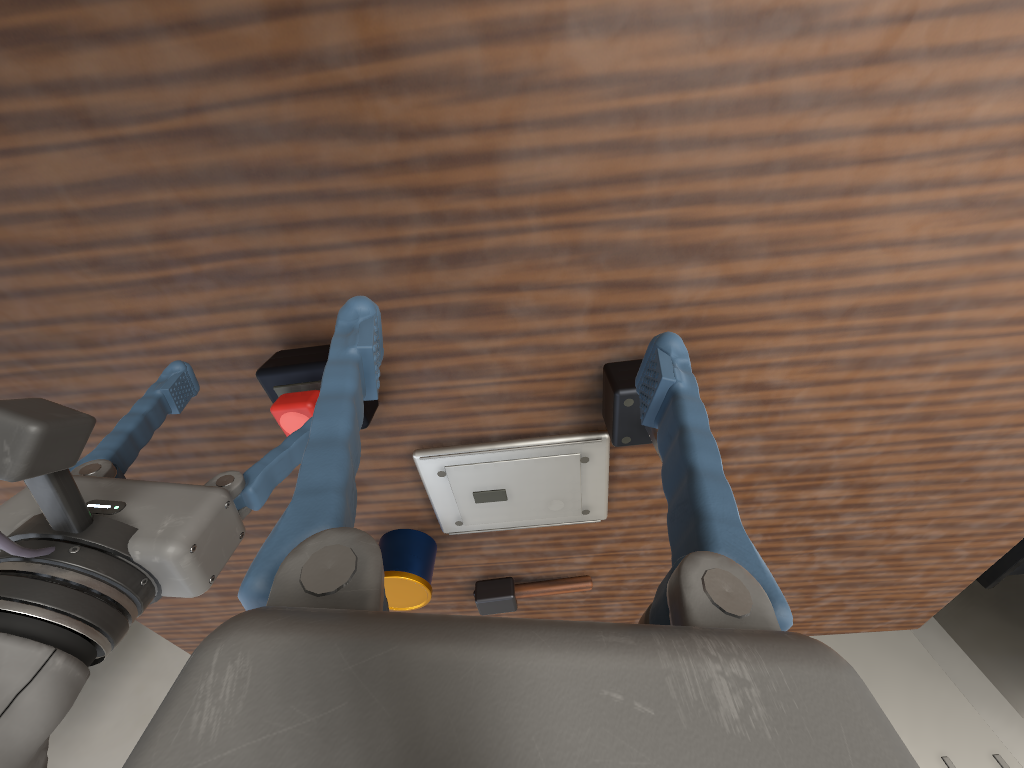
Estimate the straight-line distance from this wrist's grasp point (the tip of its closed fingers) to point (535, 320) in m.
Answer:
0.209

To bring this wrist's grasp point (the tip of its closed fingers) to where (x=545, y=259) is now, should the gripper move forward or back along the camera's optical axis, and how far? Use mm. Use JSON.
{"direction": "forward", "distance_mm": 167}

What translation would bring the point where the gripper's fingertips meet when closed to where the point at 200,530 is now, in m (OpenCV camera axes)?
(-0.165, 0.097, 0.013)

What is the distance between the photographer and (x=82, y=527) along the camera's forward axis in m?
0.166

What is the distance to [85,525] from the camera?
16.7 centimetres

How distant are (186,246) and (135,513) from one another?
0.265 m

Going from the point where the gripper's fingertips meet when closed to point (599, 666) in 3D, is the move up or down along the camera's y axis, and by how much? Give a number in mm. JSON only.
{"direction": "down", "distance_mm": 59}

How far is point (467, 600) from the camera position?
0.718 metres

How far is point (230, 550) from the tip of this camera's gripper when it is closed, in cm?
21.1

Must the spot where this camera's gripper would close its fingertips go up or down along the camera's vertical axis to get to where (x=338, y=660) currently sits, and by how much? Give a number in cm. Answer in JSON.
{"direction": "down", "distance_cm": 5.5}

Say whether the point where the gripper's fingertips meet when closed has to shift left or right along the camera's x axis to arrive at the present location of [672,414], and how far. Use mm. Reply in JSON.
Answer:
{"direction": "right", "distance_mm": 56}

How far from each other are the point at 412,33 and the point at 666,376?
0.980ft

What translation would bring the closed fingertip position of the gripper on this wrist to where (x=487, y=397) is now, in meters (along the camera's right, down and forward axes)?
(-0.031, 0.036, 0.259)

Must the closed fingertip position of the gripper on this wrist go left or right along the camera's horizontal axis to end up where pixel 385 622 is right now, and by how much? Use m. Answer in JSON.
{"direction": "left", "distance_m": 0.020}

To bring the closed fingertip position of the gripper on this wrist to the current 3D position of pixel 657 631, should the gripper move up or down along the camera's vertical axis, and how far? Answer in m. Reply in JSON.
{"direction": "down", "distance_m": 0.058}

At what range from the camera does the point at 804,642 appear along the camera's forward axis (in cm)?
5.7

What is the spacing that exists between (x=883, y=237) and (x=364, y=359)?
466mm

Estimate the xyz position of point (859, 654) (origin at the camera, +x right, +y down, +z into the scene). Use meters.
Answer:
(0.966, 0.752, 1.001)

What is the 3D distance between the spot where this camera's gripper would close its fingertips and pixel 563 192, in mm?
203

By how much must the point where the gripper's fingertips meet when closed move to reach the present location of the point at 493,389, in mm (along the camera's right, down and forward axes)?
(-24, 26, 252)
